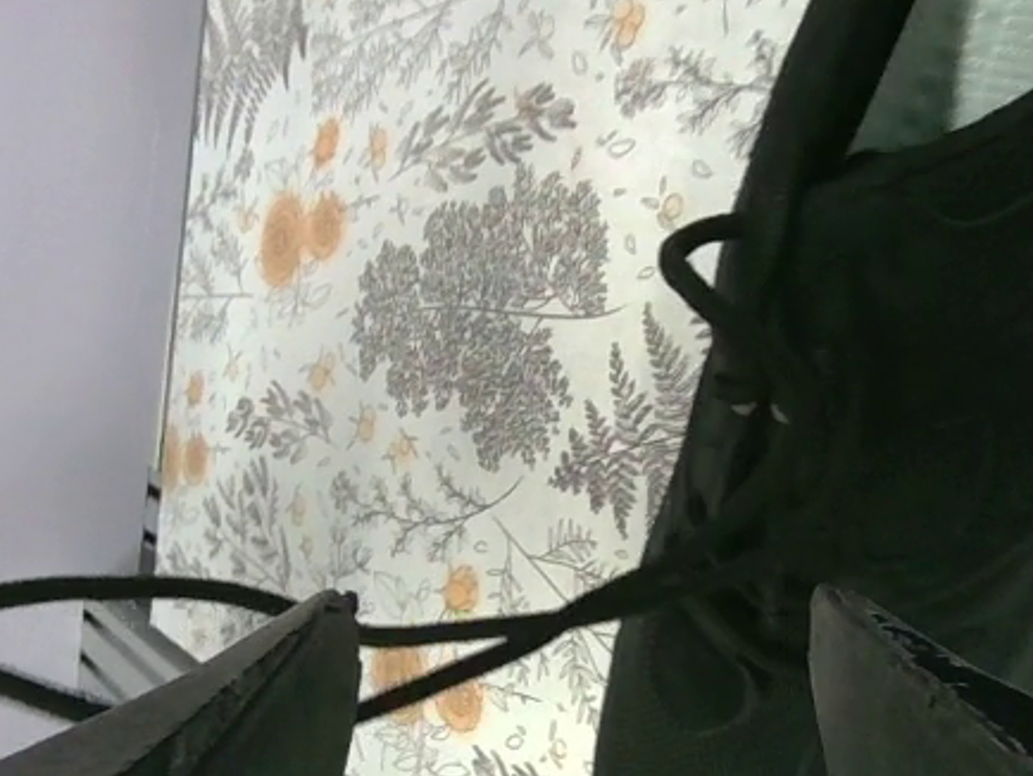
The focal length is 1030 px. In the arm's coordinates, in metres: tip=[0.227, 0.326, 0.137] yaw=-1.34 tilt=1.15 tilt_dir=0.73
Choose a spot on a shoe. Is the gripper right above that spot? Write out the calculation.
Shoe: pixel (960, 274)
Going straight down, the gripper lands at: (998, 583)
Gap right in the picture ≈ 0.039 m (measured in the arm's xy plane; from this camera angle, the point appears left of the landing spot)
Gap up in the picture ≈ 0.048 m
Picture right, in the arm's axes = (cos(yaw), sin(yaw)) = (cos(-1.34), sin(-1.34)) = (0.229, -0.973)
Picture up, in the arm's axes = (-sin(yaw), cos(yaw)) = (0.973, 0.229)
Move = gap right × picture right + gap up × picture up = 0.039 × (0.229, -0.973) + 0.048 × (0.973, 0.229) = (0.056, -0.027) m
Target = tip + move = (0.227, 0.326) + (0.056, -0.027) = (0.283, 0.299) m
Length of the move = √(0.056² + (-0.027)²) = 0.062 m
Lined up (within 0.02 m)? 0.062 ≥ 0.02, so no
